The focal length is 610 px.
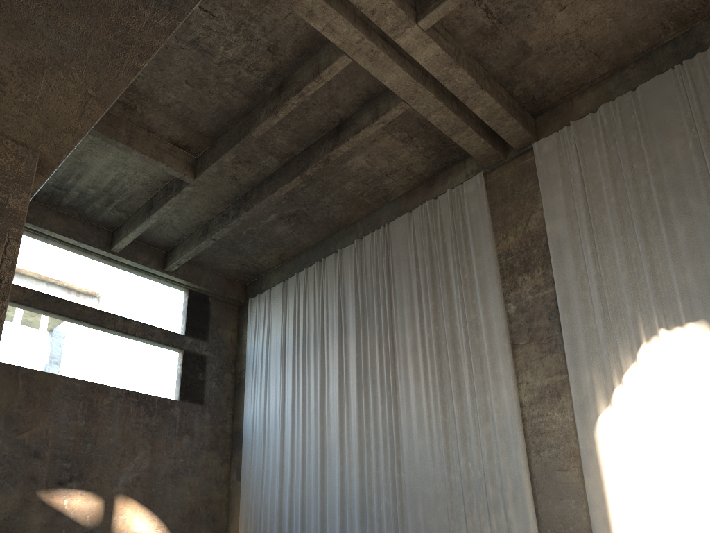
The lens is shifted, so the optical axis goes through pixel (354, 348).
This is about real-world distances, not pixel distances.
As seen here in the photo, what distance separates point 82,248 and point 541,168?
10208 mm

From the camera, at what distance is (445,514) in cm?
1061

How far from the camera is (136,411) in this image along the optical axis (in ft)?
47.0

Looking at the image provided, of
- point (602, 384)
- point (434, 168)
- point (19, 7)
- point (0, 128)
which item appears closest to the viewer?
point (19, 7)

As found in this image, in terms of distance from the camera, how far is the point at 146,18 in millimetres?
3205

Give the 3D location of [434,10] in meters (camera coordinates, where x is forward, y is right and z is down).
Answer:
(8.82, 1.15, -4.89)

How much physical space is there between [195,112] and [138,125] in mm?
1194

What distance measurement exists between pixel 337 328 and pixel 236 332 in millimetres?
4418

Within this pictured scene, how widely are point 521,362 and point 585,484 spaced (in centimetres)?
238

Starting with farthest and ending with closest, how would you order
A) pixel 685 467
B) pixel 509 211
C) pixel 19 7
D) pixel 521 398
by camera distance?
1. pixel 509 211
2. pixel 521 398
3. pixel 685 467
4. pixel 19 7

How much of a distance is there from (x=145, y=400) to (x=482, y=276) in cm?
848

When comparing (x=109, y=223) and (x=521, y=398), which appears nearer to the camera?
(x=521, y=398)

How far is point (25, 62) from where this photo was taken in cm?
344

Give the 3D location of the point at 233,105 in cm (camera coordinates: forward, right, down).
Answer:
(1115, -223, -444)

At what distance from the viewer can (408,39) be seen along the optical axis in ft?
30.4

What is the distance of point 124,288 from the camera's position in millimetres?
40336

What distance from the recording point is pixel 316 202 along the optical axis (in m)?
14.0

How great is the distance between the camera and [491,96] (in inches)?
409

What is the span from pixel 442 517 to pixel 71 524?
302 inches

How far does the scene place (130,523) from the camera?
13.5m

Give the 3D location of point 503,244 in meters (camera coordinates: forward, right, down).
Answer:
(11.40, 2.78, -1.95)

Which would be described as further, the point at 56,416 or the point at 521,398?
the point at 56,416

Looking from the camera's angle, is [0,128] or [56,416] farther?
[56,416]
